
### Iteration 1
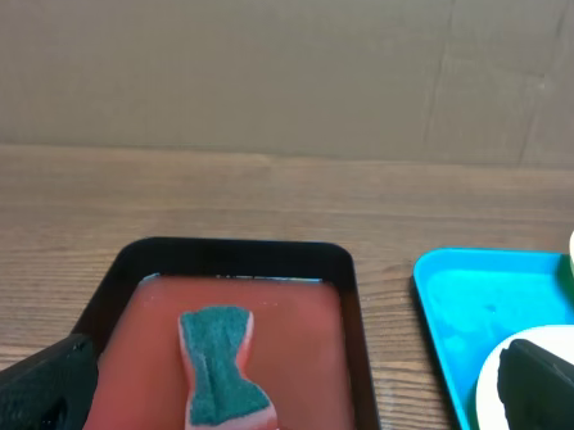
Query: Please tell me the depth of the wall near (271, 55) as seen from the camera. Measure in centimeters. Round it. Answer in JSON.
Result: {"value_cm": 56}
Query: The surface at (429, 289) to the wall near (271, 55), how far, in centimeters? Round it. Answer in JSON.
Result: {"value_cm": 37}

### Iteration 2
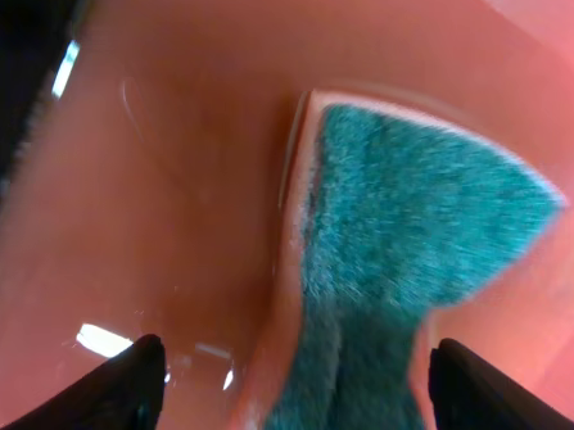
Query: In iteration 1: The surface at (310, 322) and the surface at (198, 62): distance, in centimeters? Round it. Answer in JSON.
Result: {"value_cm": 41}

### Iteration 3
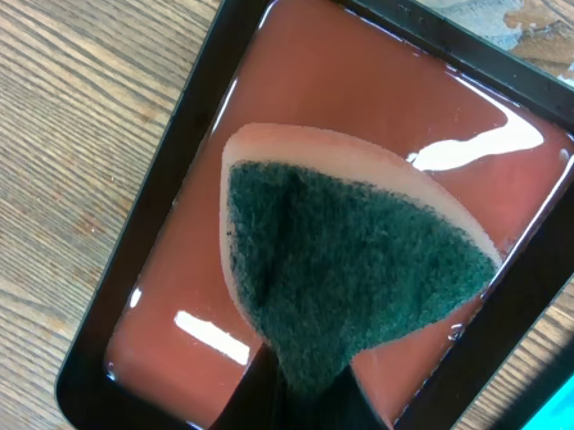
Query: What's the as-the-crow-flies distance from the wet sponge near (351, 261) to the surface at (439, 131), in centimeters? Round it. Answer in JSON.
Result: {"value_cm": 16}
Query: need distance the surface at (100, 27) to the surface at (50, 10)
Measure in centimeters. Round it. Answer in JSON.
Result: {"value_cm": 3}

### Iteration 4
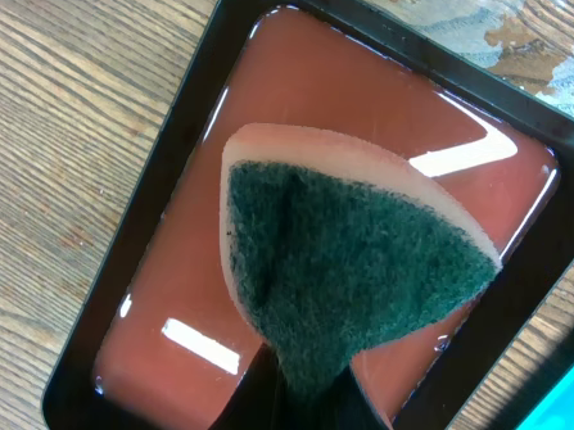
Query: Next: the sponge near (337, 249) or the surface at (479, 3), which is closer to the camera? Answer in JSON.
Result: {"value": "sponge near (337, 249)"}
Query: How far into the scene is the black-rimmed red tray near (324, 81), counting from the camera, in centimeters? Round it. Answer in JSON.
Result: {"value_cm": 21}
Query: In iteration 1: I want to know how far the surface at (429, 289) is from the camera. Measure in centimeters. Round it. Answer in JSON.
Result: {"value_cm": 36}
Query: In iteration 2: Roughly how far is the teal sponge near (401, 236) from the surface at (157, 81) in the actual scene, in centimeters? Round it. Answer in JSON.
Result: {"value_cm": 6}
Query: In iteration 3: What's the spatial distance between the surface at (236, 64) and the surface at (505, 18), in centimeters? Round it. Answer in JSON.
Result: {"value_cm": 13}
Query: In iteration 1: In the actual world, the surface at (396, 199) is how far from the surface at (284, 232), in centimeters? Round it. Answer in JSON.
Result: {"value_cm": 16}
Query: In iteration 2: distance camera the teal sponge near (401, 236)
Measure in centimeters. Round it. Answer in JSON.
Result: {"value_cm": 10}
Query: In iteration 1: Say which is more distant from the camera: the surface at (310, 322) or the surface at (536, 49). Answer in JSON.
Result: {"value": "surface at (536, 49)"}
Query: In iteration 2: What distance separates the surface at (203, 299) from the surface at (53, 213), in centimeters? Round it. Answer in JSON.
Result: {"value_cm": 4}
